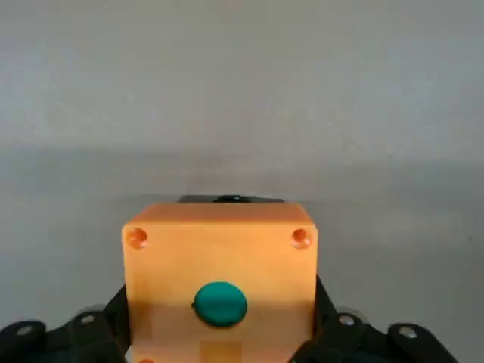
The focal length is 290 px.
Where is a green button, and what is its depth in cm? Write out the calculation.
Location: (220, 305)
Opposite edges: (192, 304), (247, 304)
Span in pixels = 247 - 192 = 55 px
Real span ≈ 2.2 cm
Depth = focal length × real span / span in pixels = 290 × 2.2 / 55 = 11.6 cm
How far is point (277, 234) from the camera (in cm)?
11.5
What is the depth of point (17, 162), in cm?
19.0
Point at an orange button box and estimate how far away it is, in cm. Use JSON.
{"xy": [220, 265], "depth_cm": 11.6}
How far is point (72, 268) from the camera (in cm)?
20.1
